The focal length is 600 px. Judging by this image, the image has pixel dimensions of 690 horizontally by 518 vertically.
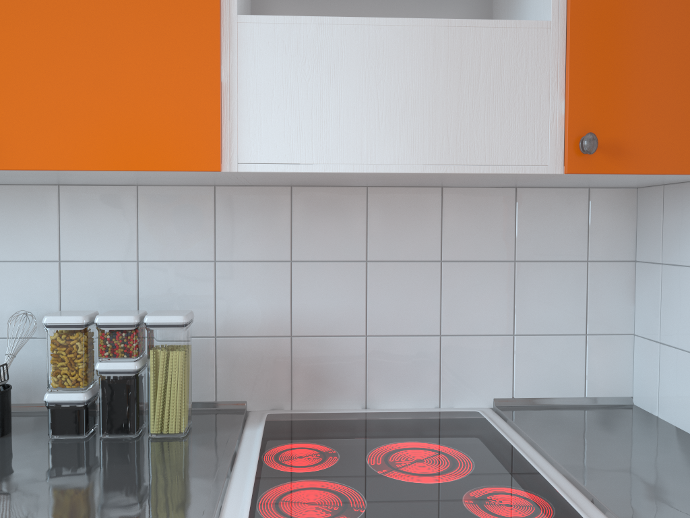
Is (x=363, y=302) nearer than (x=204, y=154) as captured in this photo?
No

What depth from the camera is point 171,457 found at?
3.80 feet

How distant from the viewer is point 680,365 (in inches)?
52.4

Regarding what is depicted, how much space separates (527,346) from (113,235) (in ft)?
3.49

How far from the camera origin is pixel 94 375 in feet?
4.30

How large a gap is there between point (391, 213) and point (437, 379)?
432 mm

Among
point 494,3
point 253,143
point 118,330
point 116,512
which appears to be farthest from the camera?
point 494,3

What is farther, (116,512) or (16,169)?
(16,169)

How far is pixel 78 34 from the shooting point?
1079 millimetres

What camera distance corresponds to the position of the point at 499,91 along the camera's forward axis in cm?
113

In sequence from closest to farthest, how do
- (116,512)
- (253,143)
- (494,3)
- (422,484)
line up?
(116,512)
(422,484)
(253,143)
(494,3)

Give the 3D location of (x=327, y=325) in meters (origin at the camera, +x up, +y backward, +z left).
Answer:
(-0.18, -1.48, 0.00)

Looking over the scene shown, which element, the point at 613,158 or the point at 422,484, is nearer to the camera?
the point at 422,484

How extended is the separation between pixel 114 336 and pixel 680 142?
1.19 m

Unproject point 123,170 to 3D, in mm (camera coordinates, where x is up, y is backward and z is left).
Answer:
(149, -1097, 374)

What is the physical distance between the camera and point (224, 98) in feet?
3.63

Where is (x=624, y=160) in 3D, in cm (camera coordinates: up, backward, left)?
(17, -114, -56)

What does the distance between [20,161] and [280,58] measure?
0.51 meters

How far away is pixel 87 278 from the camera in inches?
57.1

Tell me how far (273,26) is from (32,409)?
106cm

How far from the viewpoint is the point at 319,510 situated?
3.10 feet

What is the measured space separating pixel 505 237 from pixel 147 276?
2.93 ft

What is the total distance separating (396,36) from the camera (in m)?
1.12
